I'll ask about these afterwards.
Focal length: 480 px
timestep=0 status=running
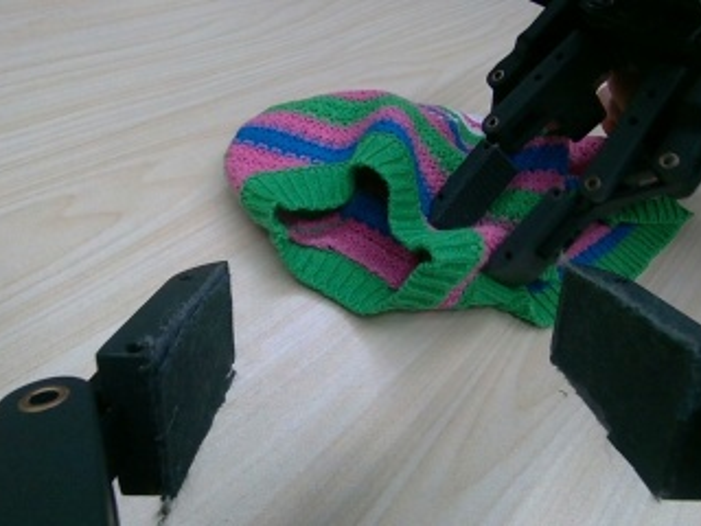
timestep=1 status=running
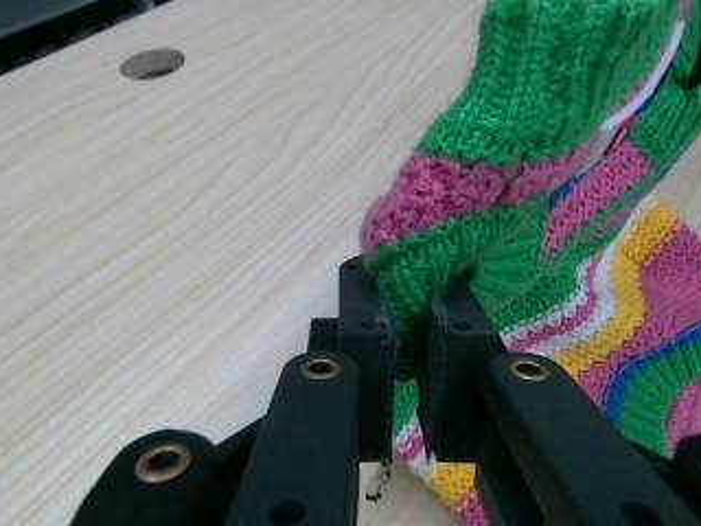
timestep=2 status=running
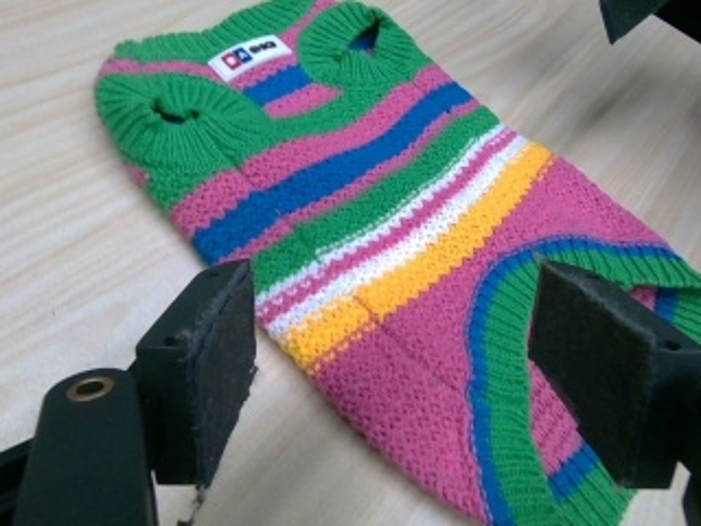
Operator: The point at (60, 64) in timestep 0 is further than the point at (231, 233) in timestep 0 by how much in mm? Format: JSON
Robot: {"result_mm": 66}
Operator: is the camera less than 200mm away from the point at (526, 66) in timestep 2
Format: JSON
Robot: {"result": false}
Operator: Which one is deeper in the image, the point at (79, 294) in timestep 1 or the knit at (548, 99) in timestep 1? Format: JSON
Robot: {"result": "point at (79, 294) in timestep 1"}
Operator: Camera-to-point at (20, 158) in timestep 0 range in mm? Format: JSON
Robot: {"result_mm": 216}
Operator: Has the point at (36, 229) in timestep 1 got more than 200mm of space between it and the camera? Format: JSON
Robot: {"result": true}
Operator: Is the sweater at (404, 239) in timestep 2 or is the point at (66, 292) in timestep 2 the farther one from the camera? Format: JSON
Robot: {"result": "sweater at (404, 239) in timestep 2"}
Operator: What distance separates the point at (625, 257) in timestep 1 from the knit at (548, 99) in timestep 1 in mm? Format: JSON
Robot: {"result_mm": 165}
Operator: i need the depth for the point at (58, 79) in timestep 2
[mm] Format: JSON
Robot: {"result_mm": 200}
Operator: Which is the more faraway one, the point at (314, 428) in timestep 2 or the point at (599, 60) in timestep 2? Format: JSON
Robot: {"result": "point at (599, 60) in timestep 2"}
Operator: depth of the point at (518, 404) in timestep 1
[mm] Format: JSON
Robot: {"result_mm": 62}
